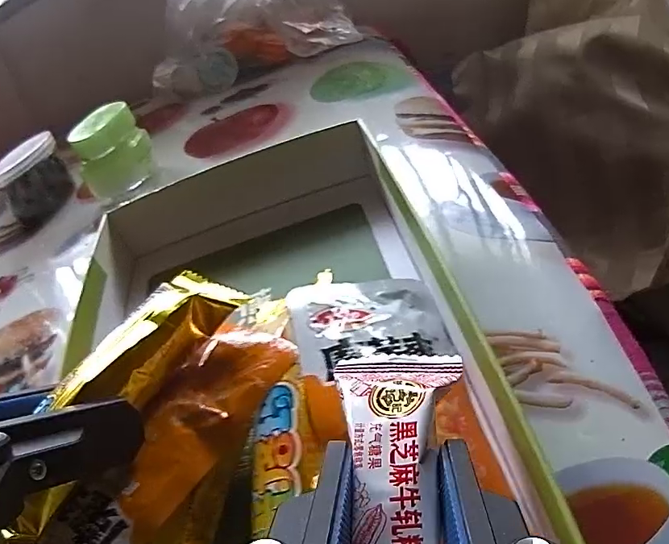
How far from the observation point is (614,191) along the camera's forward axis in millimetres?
456

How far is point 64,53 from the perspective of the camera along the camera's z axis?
55.1 centimetres

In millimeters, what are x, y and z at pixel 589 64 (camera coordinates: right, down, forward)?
(259, -228, 442)

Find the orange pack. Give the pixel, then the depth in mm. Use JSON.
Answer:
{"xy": [208, 416], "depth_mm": 140}

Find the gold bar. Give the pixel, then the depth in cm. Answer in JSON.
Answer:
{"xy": [135, 359], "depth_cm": 13.9}

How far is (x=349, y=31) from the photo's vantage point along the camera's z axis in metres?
0.418

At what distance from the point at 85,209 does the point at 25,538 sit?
32.0 cm

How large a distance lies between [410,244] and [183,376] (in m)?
0.105

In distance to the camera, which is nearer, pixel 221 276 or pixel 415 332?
pixel 415 332

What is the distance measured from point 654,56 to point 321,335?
0.473 m

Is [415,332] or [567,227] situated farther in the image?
[567,227]

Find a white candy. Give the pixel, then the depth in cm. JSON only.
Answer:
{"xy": [397, 464], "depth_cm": 10.5}

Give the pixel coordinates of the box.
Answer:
[393, 198]

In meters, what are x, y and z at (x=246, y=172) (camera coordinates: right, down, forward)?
(-0.047, -0.053, 0.255)

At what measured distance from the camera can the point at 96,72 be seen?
572 mm

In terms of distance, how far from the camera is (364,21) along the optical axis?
0.580 meters

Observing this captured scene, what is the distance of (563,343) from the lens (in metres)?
0.161

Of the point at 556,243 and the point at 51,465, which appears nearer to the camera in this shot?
the point at 51,465

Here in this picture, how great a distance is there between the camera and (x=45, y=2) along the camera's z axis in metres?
0.507

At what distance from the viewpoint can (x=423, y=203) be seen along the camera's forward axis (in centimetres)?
24.3

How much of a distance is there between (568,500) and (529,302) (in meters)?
0.080
